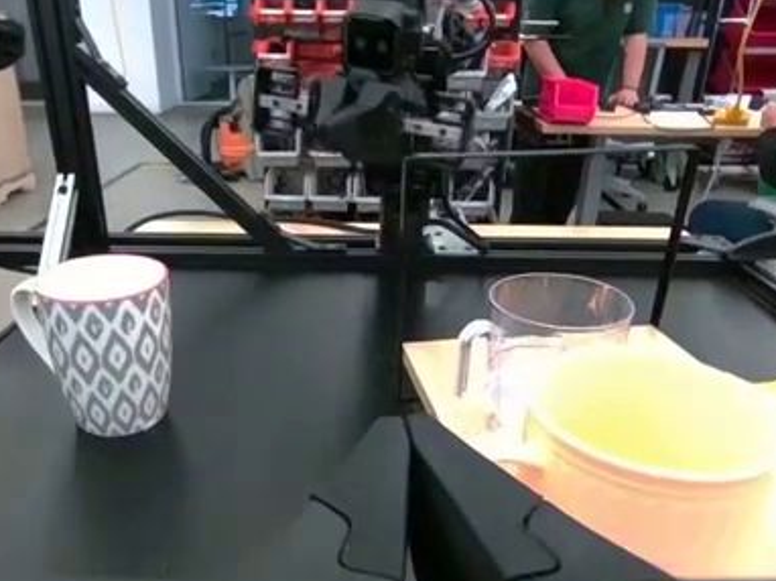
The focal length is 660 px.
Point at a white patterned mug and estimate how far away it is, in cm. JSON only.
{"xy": [88, 307], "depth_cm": 39.6}
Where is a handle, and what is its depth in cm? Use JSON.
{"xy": [482, 328], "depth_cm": 32.6}
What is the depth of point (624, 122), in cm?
229.9
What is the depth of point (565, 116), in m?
2.306
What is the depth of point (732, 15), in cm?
356.3
